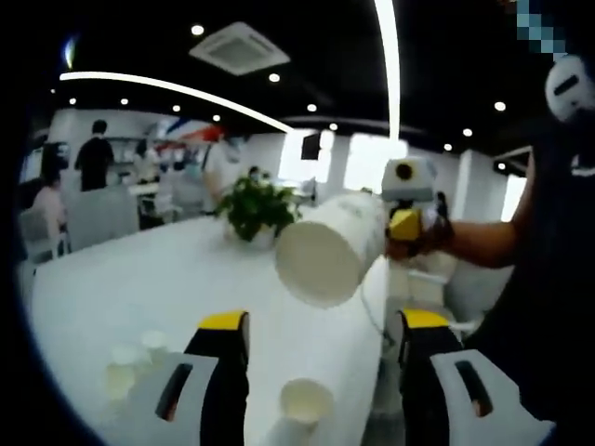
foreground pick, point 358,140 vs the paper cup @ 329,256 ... The paper cup @ 329,256
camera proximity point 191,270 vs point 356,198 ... Point 356,198
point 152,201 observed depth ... 186.3 cm
